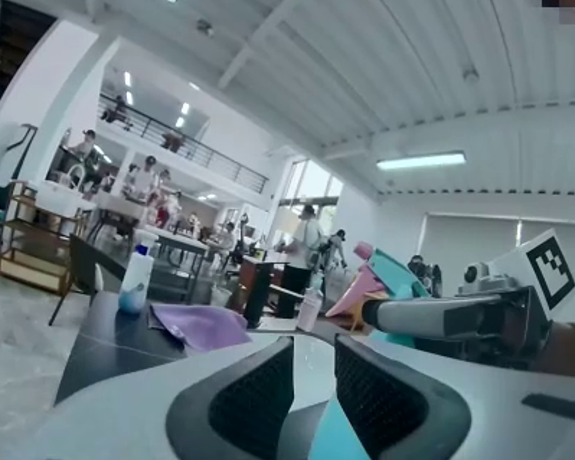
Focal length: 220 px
What is the depth value of the spot at <274, 133>, in feet? Round it. Spell it out.
Ten feet.
I'd like the distance from the camera to the spot at <257, 101>. Use feet. Round it. Spell it out.
Nine feet.
Taking the spot at <209, 52> as the closer one, how much farther is the spot at <299, 121>, in feet? Round it. Spell it out.
Three feet.
